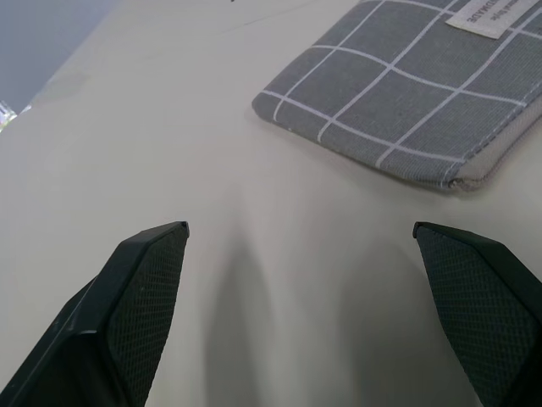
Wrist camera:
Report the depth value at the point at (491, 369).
approximately 66 mm
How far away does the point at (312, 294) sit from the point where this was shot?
approximately 111 mm
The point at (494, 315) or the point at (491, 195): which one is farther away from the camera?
the point at (491, 195)
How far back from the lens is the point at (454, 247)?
approximately 80 mm
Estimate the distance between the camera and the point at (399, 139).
approximately 130 mm
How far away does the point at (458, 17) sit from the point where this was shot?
approximately 155 mm
